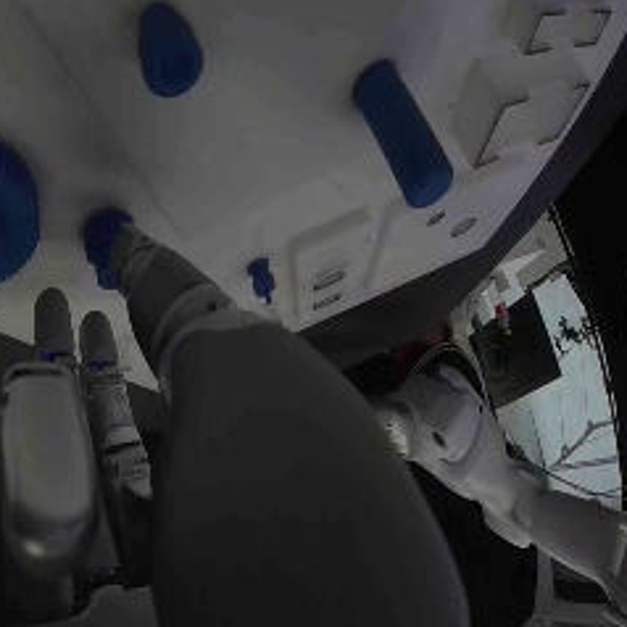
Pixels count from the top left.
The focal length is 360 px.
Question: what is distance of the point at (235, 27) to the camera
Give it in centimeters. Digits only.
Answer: 8.0

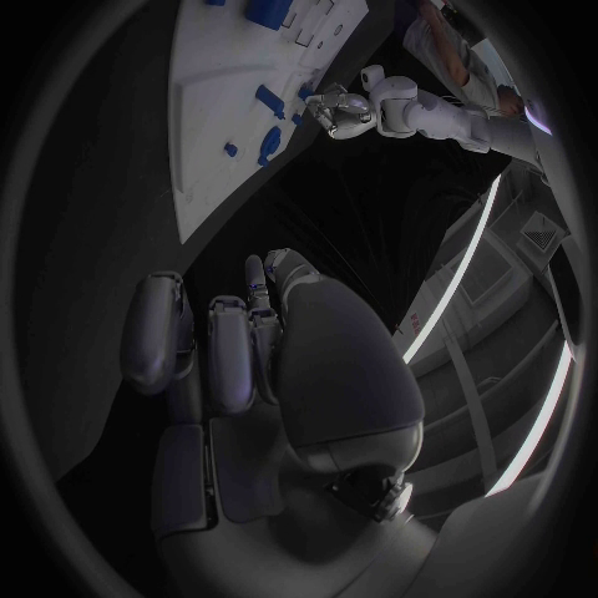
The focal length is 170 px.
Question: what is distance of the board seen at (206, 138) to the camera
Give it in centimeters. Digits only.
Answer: 13.1

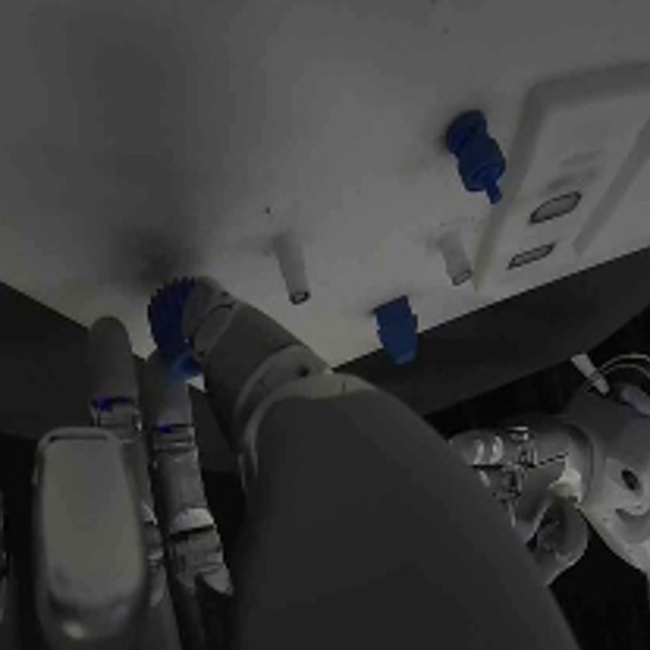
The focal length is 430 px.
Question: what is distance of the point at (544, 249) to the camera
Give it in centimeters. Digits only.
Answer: 20.1

